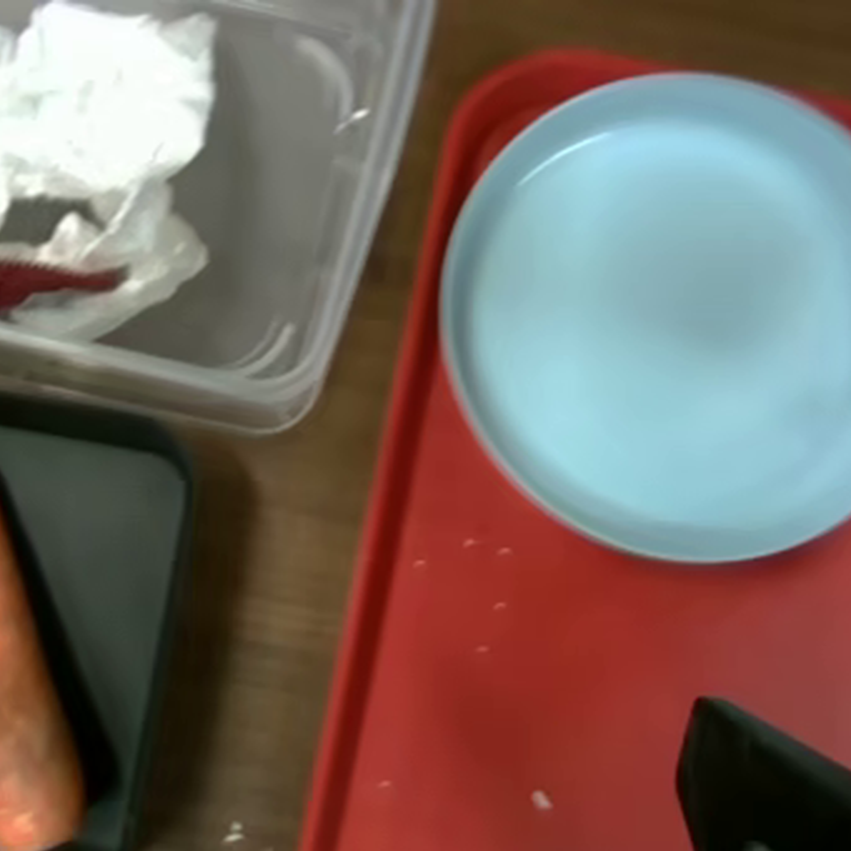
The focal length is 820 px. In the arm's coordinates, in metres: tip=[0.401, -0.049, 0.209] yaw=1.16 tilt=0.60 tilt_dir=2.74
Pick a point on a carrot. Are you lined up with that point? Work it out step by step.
Carrot: at (1, 654)
Going straight down, the gripper lands at: (316, 622)
Gap right in the picture ≈ -0.110 m
Gap up in the picture ≈ -0.010 m
Picture right, in the arm's axes = (cos(yaw), sin(yaw)) = (cos(1.16), sin(1.16)) = (0.399, 0.917)
Picture up, in the arm's axes = (-sin(yaw), cos(yaw)) = (-0.917, 0.399)
Move = gap right × picture right + gap up × picture up = -0.110 × (0.399, 0.917) + (-0.010) × (-0.917, 0.399) = (-0.035, -0.105) m
Goal = tip + move = (0.401, -0.049) + (-0.035, -0.105) = (0.366, -0.154) m
Length of the move = √((-0.035)² + (-0.105)²) = 0.111 m
Lined up (within 0.02 m)? 0.111 ≥ 0.02, so no
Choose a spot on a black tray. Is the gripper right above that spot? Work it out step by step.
Black tray: at (138, 501)
Going straight down, the gripper lands at: (316, 622)
Gap right in the picture ≈ -0.070 m
Gap up in the picture ≈ 0.046 m
Picture right, in the arm's axes = (cos(yaw), sin(yaw)) = (cos(1.16), sin(1.16)) = (0.399, 0.917)
Picture up, in the arm's axes = (-sin(yaw), cos(yaw)) = (-0.917, 0.399)
Move = gap right × picture right + gap up × picture up = -0.070 × (0.399, 0.917) + 0.046 × (-0.917, 0.399) = (-0.070, -0.046) m
Goal = tip + move = (0.401, -0.049) + (-0.070, -0.046) = (0.331, -0.095) m
Length of the move = √((-0.070)² + (-0.046)²) = 0.084 m
Lined up (within 0.02 m)? 0.084 ≥ 0.02, so no
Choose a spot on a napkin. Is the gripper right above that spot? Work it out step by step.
Napkin: at (36, 113)
Going straight down, the gripper lands at: (316, 622)
Gap right in the picture ≈ -0.106 m
Gap up in the picture ≈ 0.188 m
Picture right, in the arm's axes = (cos(yaw), sin(yaw)) = (cos(1.16), sin(1.16)) = (0.399, 0.917)
Picture up, in the arm's axes = (-sin(yaw), cos(yaw)) = (-0.917, 0.399)
Move = gap right × picture right + gap up × picture up = -0.106 × (0.399, 0.917) + 0.188 × (-0.917, 0.399) = (-0.215, -0.022) m
Goal = tip + move = (0.401, -0.049) + (-0.215, -0.022) = (0.186, -0.071) m
Length of the move = √((-0.215)² + (-0.022)²) = 0.216 m
Lined up (within 0.02 m)? 0.216 ≥ 0.02, so no
